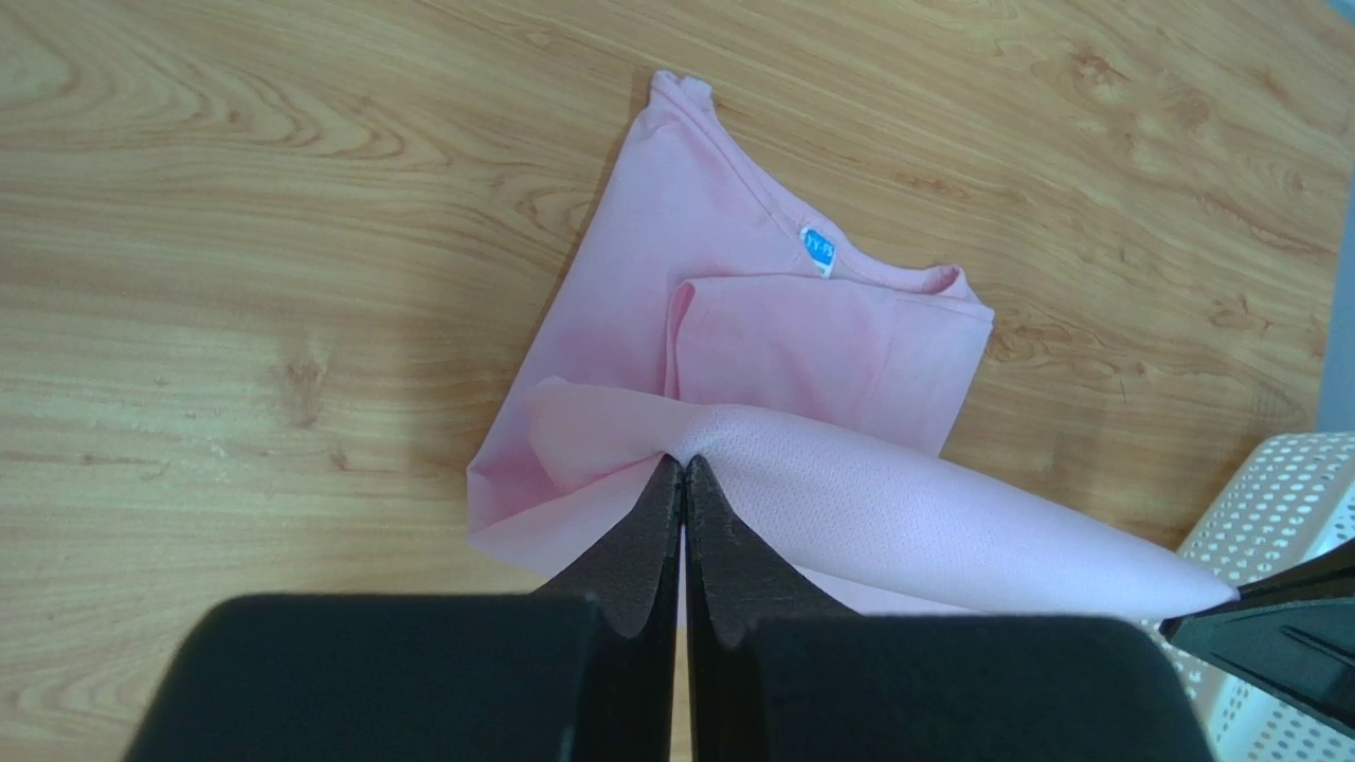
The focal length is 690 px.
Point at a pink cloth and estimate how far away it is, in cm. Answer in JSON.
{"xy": [745, 361], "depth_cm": 33.5}
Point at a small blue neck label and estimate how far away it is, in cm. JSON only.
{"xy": [820, 247], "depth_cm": 34.8}
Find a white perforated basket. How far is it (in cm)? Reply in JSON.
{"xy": [1277, 520], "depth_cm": 46.9}
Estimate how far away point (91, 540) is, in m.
0.234
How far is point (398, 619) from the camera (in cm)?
3.2
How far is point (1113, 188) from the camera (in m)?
0.460
